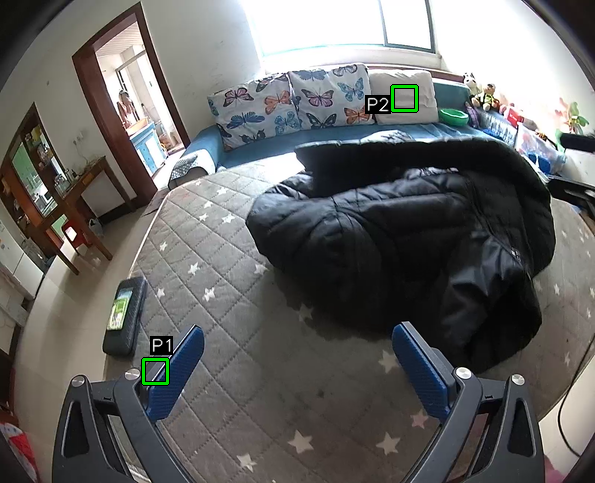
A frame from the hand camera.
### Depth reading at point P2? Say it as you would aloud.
one hundred twenty centimetres

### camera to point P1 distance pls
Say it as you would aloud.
seven centimetres

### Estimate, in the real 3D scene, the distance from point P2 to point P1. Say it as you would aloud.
one hundred eighty-one centimetres

